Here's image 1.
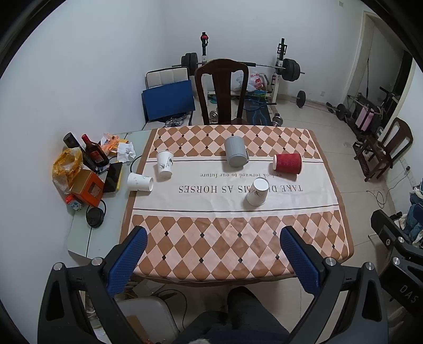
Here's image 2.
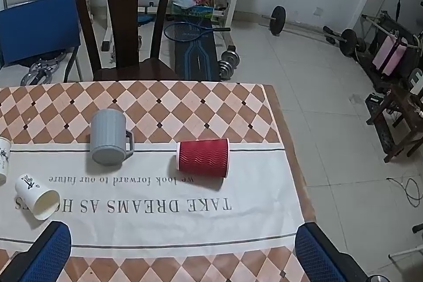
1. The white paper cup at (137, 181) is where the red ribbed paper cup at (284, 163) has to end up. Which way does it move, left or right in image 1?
left
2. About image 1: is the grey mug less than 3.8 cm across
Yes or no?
no
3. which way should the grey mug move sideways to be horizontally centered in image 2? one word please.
right
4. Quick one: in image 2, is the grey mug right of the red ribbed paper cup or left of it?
left
